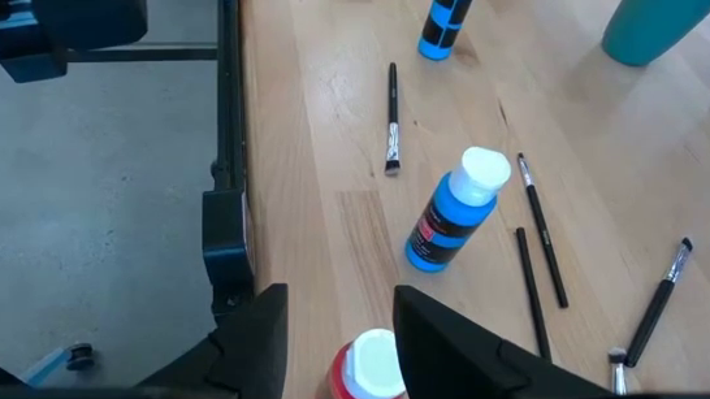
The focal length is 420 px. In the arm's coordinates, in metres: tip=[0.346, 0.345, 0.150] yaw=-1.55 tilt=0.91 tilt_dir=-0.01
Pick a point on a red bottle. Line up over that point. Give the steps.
Red bottle: pixel (366, 377)
Going straight down, the gripper lands at: (319, 395)
Gap right in the image ≈ 0.015 m
Gap up in the image ≈ -0.004 m
Image right, in the arm's axes = (cos(yaw), sin(yaw)) = (cos(-1.55), sin(-1.55)) = (0.021, -1.000)
Image up, in the arm's axes = (-sin(yaw), cos(yaw)) = (1.000, 0.021)
Move = gap right × image right + gap up × image up = 0.015 × (0.021, -1.000) + (-0.004) × (1.000, 0.021) = (-0.004, -0.015) m
New position = tip + move = (0.346, 0.345) + (-0.004, -0.015) = (0.342, 0.330) m
Length of the move = √((-0.004)² + (-0.015)²) = 0.016 m
Already lined up (within 0.02 m)? 0.016 < 0.02, so yes
